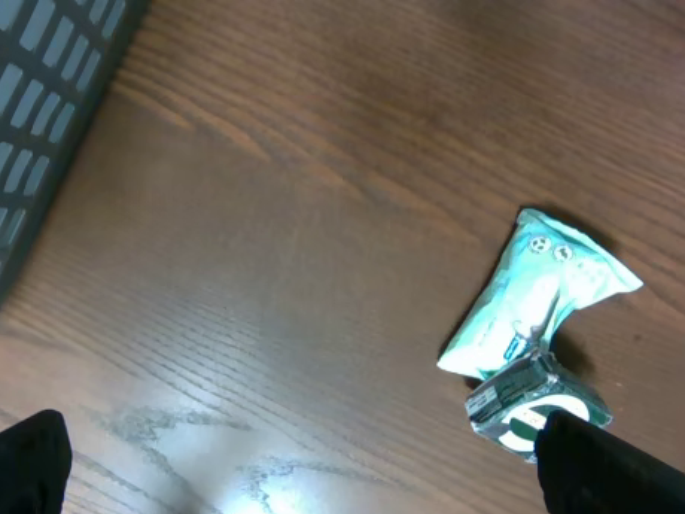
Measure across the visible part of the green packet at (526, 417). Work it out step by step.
Physical size ≈ 6.3 cm
Opposite edges: (494, 440), (578, 380)
Size in pixels = √((578 − 494)² + (440 − 380)²) = 103 px
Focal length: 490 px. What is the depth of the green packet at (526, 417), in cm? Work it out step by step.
Depth = focal length × physical size ÷ size in pixels = 490 × 6.3 ÷ 103 = 30.0 cm
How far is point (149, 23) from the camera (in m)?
0.338
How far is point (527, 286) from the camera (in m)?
0.313
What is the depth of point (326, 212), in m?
0.340
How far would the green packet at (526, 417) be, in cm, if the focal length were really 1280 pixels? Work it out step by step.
Depth = focal length × physical size ÷ size in pixels = 1280 × 6.3 ÷ 103 = 78.3 cm
